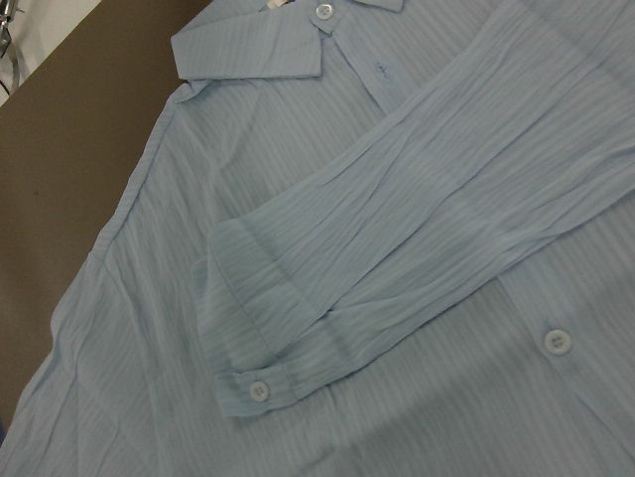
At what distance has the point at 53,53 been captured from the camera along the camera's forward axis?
43.2 centimetres

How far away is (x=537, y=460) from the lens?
22.9 centimetres

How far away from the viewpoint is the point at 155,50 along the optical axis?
381mm

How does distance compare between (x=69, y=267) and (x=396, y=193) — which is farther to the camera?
(x=69, y=267)

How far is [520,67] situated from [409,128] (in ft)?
0.230

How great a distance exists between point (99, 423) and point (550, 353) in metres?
0.309

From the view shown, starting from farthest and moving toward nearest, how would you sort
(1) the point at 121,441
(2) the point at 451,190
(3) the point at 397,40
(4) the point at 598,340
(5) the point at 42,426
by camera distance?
(5) the point at 42,426 → (1) the point at 121,441 → (3) the point at 397,40 → (2) the point at 451,190 → (4) the point at 598,340

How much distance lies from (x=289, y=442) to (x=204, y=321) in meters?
0.096

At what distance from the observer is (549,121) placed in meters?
0.251

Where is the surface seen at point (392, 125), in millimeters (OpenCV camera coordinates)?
(46, -70, 287)

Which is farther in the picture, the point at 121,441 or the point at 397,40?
the point at 121,441

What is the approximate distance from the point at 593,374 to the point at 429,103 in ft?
0.566

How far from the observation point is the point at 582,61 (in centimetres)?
25.0

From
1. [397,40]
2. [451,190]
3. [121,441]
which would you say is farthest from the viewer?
[121,441]

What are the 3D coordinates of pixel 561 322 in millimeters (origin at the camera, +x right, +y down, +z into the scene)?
(122, 43, 232)

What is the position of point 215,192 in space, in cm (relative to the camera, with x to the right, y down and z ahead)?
(-7.4, -3.2, 33.1)

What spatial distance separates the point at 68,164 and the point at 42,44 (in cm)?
33.0

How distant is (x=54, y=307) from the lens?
37.7cm

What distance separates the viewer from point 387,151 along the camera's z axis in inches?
11.23

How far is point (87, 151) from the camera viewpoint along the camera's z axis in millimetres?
392

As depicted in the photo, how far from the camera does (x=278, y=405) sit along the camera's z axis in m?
0.285

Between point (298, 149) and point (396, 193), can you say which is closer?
point (396, 193)

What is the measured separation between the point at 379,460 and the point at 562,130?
20.7 centimetres
